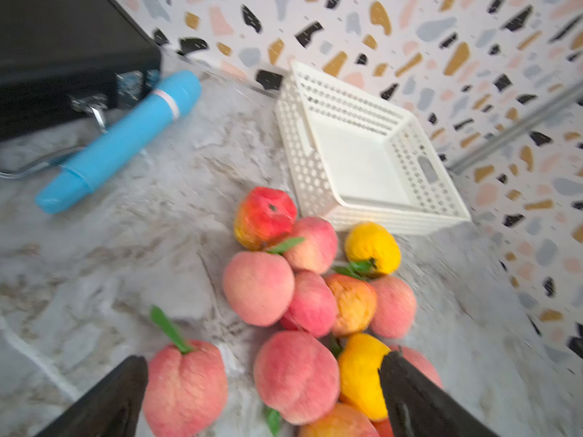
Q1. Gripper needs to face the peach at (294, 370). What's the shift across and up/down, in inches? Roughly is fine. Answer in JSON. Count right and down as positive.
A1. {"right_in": 1, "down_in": 4}

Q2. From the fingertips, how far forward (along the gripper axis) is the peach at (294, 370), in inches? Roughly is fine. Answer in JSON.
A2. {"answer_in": 3}

